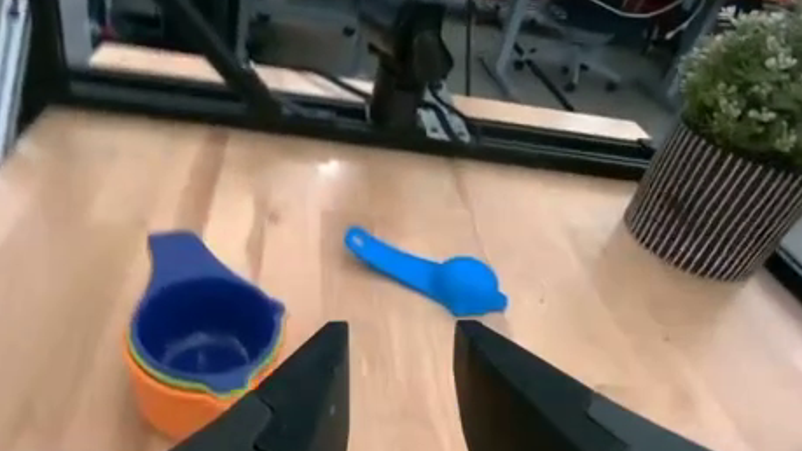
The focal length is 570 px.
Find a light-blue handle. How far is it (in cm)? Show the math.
Pixel: (406, 268)
Edges: (345, 236), (435, 281)
Span in pixels = √((435 - 345)² + (281 - 236)²) = 101 px
Physical span ≈ 7.8 cm
Distance from the camera = focal length · physical span / span in pixels = 570 · 7.8 / 101 = 44.0 cm
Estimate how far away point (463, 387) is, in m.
0.10
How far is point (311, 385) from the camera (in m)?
0.08
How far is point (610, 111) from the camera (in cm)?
327.2
